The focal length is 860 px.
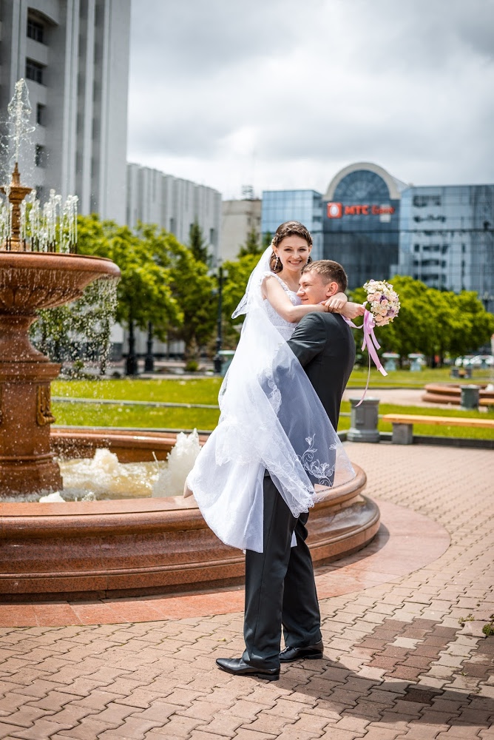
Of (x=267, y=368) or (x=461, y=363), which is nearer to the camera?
(x=267, y=368)

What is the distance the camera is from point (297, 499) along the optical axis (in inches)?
170

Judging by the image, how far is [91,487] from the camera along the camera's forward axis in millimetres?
9375

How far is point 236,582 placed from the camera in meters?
6.23

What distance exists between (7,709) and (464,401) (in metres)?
22.3

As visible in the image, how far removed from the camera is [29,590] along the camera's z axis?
18.2 ft

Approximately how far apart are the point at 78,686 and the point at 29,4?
54.4 meters

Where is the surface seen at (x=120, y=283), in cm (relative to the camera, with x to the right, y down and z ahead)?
(-585, -400, 3991)

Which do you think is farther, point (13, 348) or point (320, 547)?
point (13, 348)

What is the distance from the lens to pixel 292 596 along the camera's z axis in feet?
15.4

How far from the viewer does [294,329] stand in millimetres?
4578

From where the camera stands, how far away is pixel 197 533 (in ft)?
20.0

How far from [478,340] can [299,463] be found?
249 ft

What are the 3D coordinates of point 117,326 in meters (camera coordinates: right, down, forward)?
(-8.58, -2.88, 57.19)

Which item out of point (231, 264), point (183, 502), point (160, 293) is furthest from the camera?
point (231, 264)

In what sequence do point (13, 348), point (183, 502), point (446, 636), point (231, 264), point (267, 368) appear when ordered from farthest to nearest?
point (231, 264)
point (13, 348)
point (183, 502)
point (446, 636)
point (267, 368)

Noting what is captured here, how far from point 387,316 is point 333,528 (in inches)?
113

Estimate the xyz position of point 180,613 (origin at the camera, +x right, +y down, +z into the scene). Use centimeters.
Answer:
(-42, 154, 545)

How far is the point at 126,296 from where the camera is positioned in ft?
133

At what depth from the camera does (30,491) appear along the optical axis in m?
8.27

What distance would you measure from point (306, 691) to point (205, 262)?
249 ft

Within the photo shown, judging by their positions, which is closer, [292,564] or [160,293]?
[292,564]

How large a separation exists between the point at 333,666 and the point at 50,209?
5.98m
